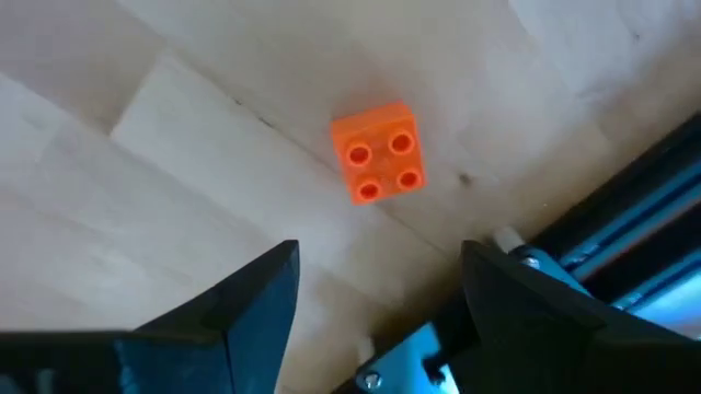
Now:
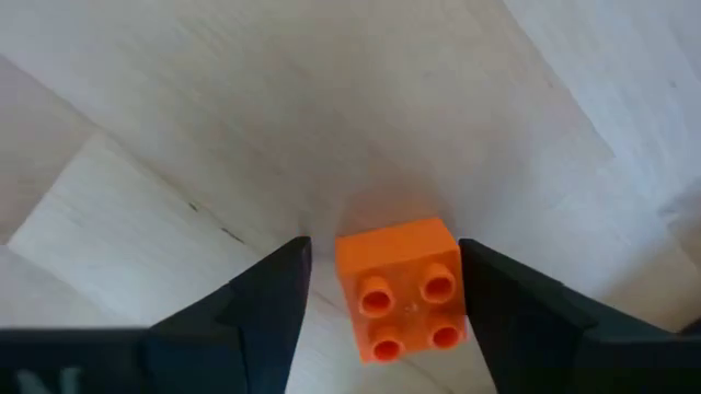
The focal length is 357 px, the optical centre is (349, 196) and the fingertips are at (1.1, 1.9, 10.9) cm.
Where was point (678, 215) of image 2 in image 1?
[593, 96]
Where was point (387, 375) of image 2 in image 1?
[378, 230]
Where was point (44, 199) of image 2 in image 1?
[132, 102]
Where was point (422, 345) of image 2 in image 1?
[393, 187]
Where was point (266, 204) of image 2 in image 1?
[287, 97]
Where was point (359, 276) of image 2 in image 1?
[346, 140]
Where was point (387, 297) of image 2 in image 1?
[366, 150]
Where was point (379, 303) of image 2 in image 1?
[361, 157]
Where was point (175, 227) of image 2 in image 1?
[225, 118]
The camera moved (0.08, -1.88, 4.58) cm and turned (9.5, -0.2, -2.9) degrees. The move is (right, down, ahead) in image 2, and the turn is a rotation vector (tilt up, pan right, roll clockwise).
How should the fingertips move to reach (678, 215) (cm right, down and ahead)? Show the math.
Match in image 1: (593, 96)
Lens distortion: small
Corrected for the turn = (593, 96) rotated by (-9.5, 0.2, 2.9) degrees = (591, 169)
Shift in x = 591 - 678 = -87 px
Pixels from centre = 591 - 349 = 242 px
Depth = (focal length · move right - pixels from centre · move ahead) / shift = (357 · 0.08 - 242 · 4.58) / (-87) = (28.56 - 1108.36) / (-87) = -1079.8 / (-87) = 12.4 cm
Right of the camera ≈ 11.6 cm
Down from the camera ≈ 0.6 cm
Offset = (right, down, depth) - fingertips = (11.6, 0.6, 12.4) - (1.1, 1.9, 10.9) = (10.5, -1.3, 1.5) cm
Between the fingers? no
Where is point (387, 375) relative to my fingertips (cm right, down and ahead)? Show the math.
Match in image 1: (378, 230)
Lens distortion: small
Corrected for the turn = (378, 230) rotated by (-9.5, 0.2, 2.9) degrees = (377, 293)
Shift in y = 293 - 375 = -82 px
Pixels from centre = 293 - 196 = 97 px
Depth = (focal length · move down - pixels from centre · move ahead) / shift = (357 · (-1.88) - 97 · 4.58) / (-82) = (-671.16 - 444.26) / (-82) = -1115.42 / (-82) = 13.6 cm
Right of the camera = (x - centre x) · depth / focal length = (387 - 349) · 13.6 / 357 = 1.4 cm
Down from the camera = (y - centre y) · depth / focal length = (375 - 196) · 13.6 / 357 = 6.8 cm
Offset = (right, down, depth) - fingertips = (1.4, 6.8, 13.6) - (1.1, 1.9, 10.9) = (0.3, 4.9, 2.7) cm
Between the fingers? no
